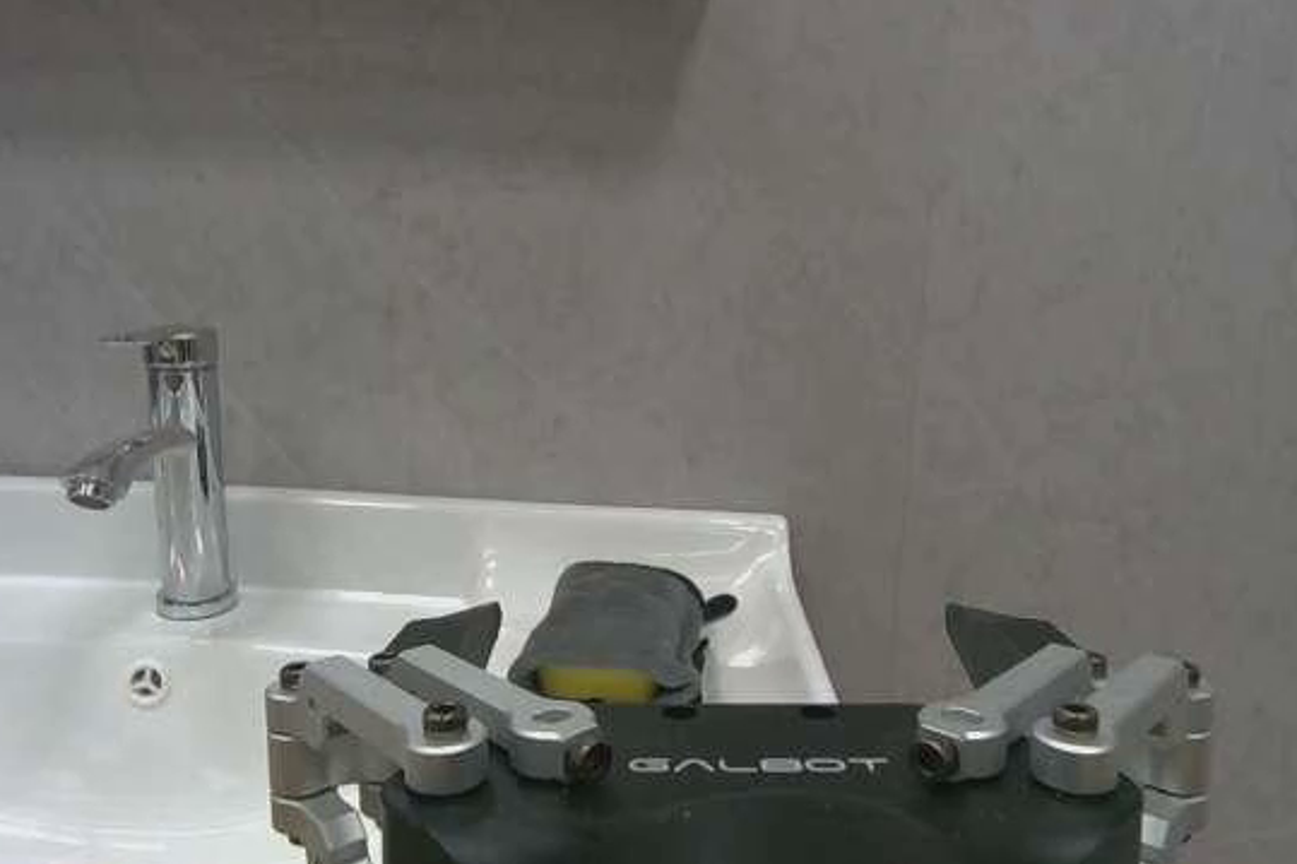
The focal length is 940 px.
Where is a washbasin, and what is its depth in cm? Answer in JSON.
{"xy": [95, 725], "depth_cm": 57.6}
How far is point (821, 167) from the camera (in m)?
0.663
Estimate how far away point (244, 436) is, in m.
0.690
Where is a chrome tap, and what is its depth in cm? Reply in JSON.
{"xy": [179, 446], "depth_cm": 59.5}
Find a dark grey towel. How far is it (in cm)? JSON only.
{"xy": [634, 617], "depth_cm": 53.6}
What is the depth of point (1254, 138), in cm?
65.6
